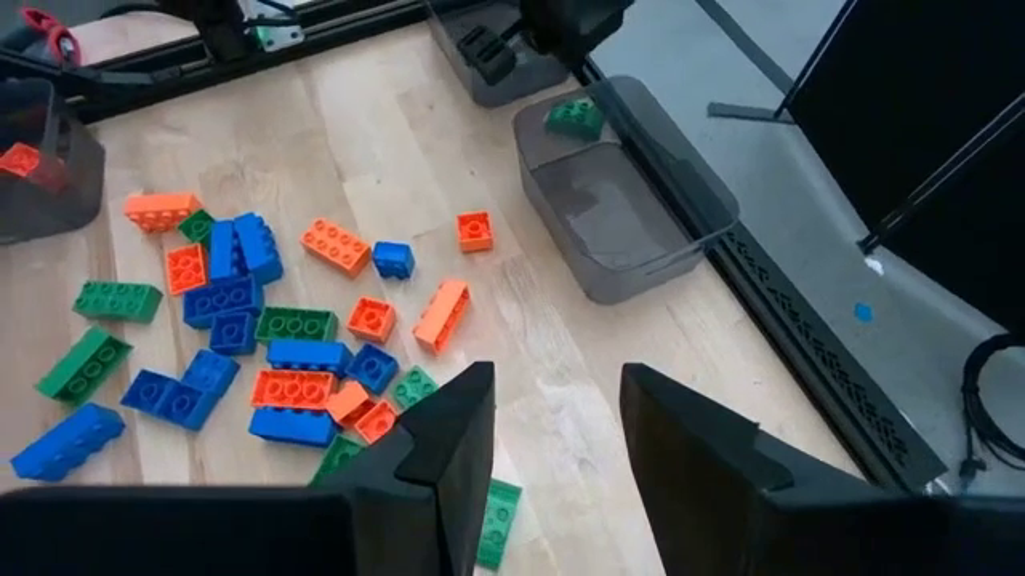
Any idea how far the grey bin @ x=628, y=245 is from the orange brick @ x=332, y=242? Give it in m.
0.290 meters
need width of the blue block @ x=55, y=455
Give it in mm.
36 millimeters
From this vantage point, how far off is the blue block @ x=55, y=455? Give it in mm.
403 millimeters
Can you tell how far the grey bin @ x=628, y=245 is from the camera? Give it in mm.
518 millimeters
